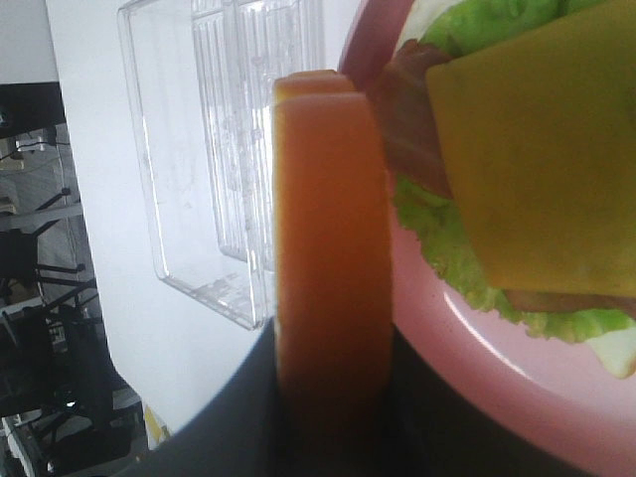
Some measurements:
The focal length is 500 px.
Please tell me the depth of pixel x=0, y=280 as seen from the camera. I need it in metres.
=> It's about 2.847 m away.
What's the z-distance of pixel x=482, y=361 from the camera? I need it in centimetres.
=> I'd say 20.9 cm.
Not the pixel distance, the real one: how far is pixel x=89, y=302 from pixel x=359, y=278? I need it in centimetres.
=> Somewhere around 331.0 cm.
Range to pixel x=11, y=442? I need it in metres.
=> Maybe 2.395 m.
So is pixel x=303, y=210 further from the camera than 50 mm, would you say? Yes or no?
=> Yes
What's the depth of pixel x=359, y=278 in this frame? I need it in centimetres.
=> 7.9 cm, roughly.
